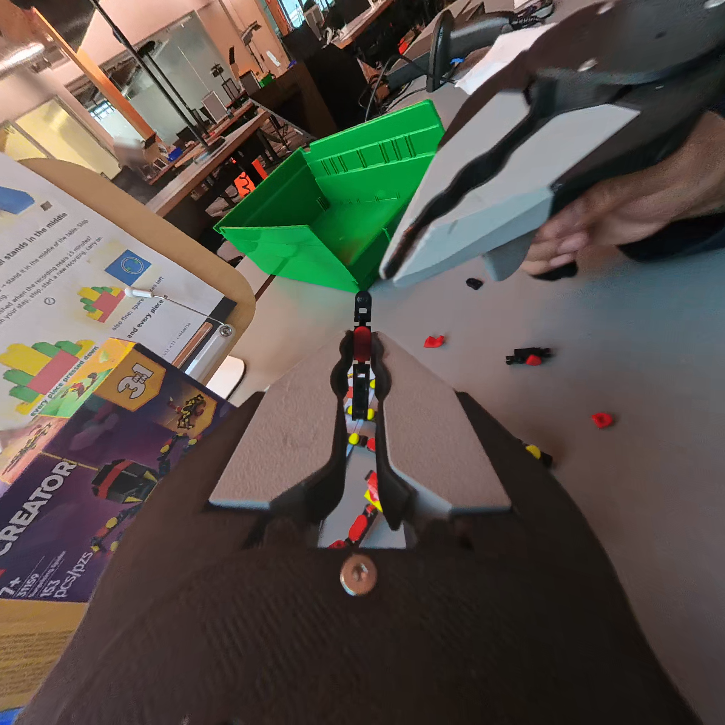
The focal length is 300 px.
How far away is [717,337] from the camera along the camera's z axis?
0.170m

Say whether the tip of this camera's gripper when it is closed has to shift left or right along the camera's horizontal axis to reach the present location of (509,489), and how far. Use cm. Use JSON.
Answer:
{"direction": "right", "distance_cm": 3.3}

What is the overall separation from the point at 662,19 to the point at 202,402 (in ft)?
1.037

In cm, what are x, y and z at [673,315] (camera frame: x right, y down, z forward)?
(19.2, -2.9, 18.8)

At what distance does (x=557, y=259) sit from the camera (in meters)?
0.187

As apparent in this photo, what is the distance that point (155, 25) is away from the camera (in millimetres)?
4757

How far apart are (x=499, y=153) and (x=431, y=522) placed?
148 millimetres

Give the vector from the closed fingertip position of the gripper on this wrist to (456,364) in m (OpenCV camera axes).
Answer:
(0.075, 0.017, 0.089)

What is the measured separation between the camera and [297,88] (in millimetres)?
708

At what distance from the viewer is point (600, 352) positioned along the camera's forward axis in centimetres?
19.6

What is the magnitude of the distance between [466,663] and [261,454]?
0.055 metres

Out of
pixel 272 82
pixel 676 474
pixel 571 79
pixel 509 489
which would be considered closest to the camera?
pixel 509 489

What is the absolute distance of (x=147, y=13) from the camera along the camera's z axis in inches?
184.20

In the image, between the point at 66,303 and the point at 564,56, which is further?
the point at 66,303

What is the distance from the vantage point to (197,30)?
4973mm

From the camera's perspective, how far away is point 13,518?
159 mm

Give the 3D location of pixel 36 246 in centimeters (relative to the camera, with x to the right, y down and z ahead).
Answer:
(-28.0, -9.9, 26.1)

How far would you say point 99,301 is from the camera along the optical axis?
0.902 ft

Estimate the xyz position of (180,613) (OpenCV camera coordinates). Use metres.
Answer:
(-0.027, 0.038, 0.045)

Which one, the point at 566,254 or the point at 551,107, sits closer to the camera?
the point at 551,107

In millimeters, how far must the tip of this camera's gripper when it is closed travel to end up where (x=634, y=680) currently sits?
131

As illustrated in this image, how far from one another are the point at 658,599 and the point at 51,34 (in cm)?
761.7

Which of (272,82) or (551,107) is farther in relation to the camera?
(272,82)

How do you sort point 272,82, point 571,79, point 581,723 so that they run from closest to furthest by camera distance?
point 581,723
point 571,79
point 272,82

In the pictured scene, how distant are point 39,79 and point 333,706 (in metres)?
7.697

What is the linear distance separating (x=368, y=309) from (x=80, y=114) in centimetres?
749.0

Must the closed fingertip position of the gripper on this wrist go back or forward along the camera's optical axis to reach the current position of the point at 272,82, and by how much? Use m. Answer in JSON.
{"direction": "forward", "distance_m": 0.544}
